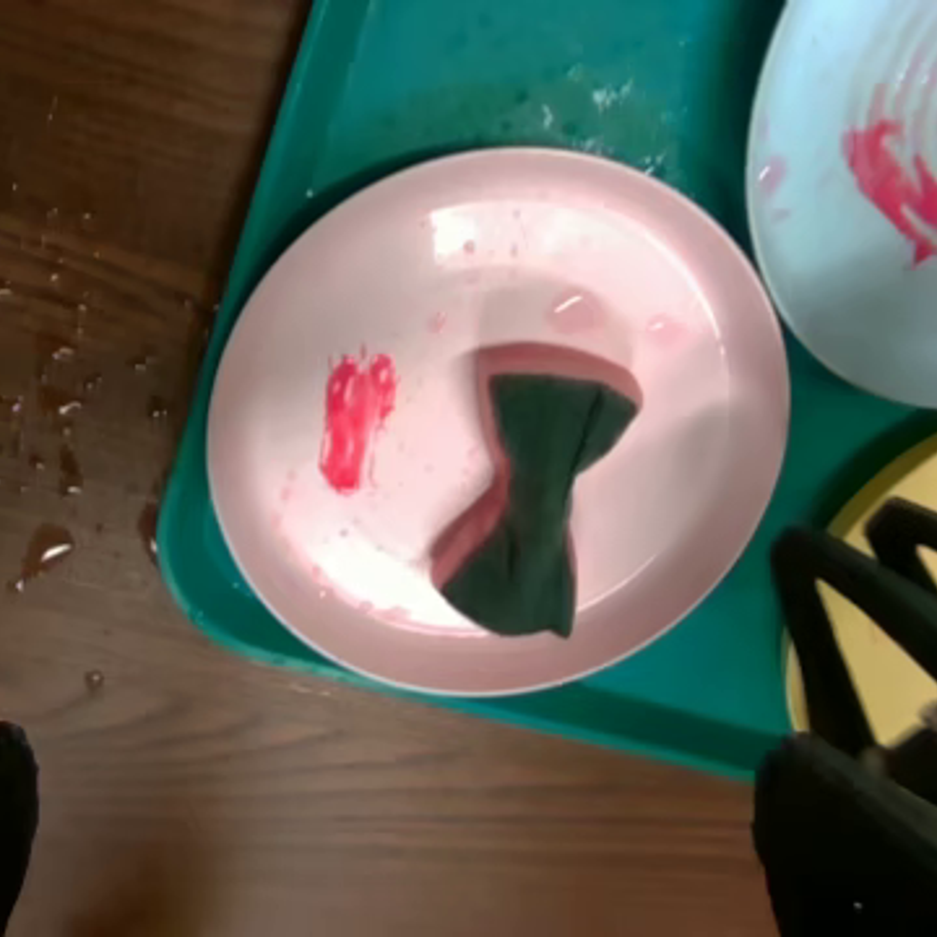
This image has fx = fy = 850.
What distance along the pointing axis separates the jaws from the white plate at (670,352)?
7.8 inches.

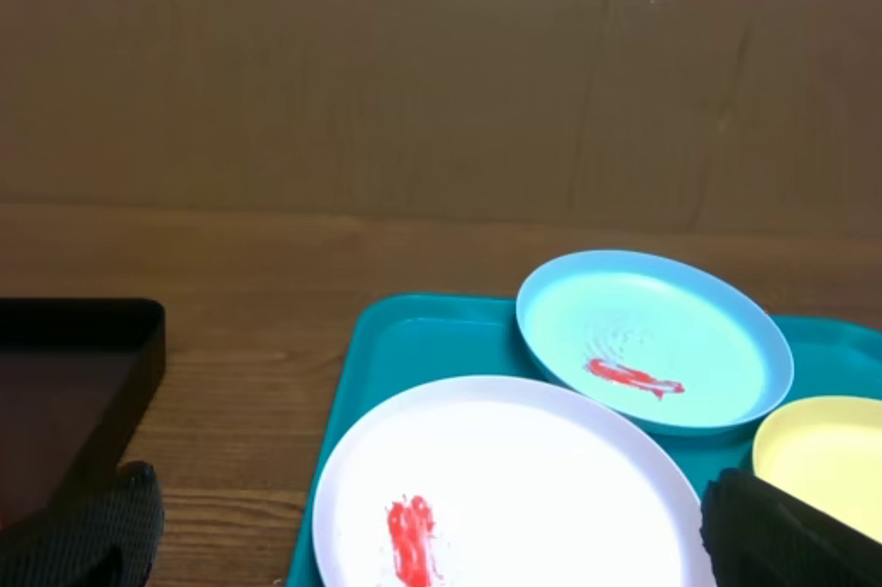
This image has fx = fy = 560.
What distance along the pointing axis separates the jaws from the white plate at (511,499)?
5.6 inches.

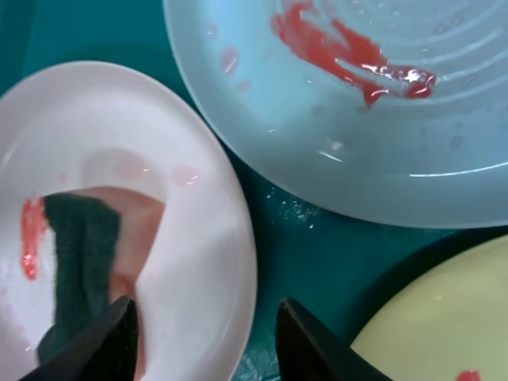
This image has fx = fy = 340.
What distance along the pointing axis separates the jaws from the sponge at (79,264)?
2.0 inches.

